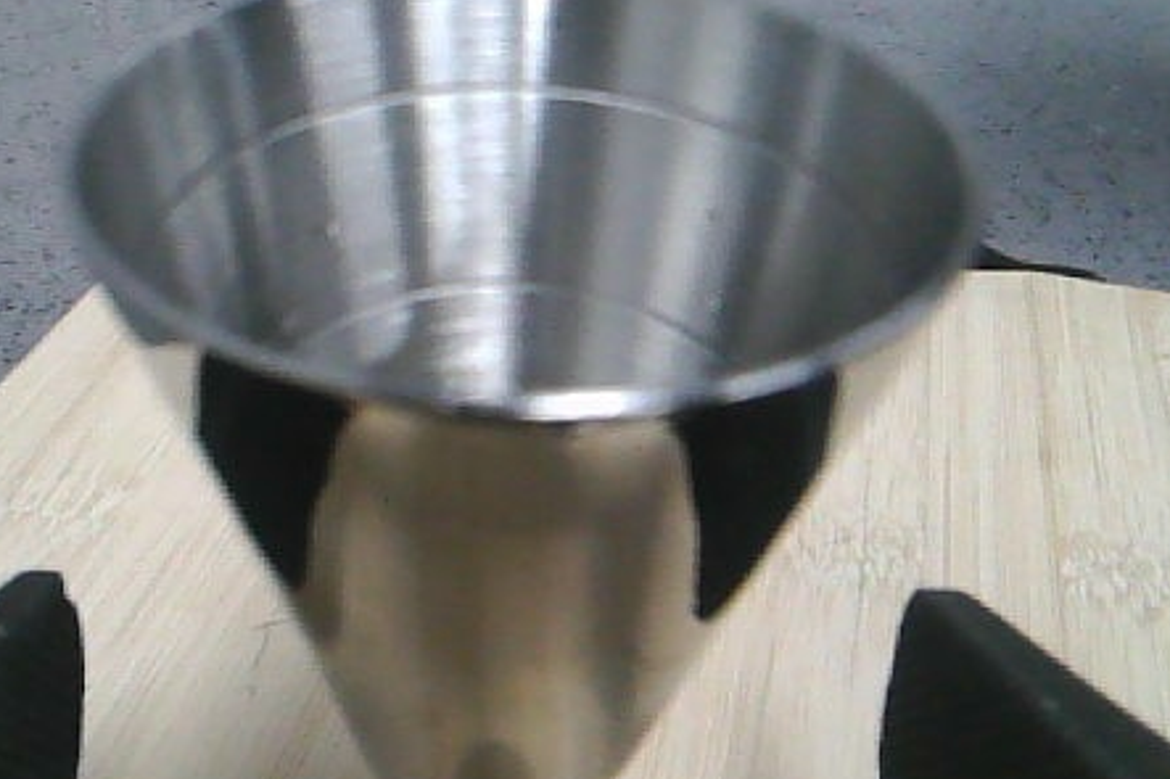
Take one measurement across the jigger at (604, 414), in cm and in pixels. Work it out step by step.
True size ≈ 3.6 cm
Endpoints: (264, 553), (954, 273)
Size in pixels = √((954 − 264)² + (553 − 273)²) = 745 px
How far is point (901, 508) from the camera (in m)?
0.211
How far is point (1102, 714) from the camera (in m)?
0.091
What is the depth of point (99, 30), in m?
0.401
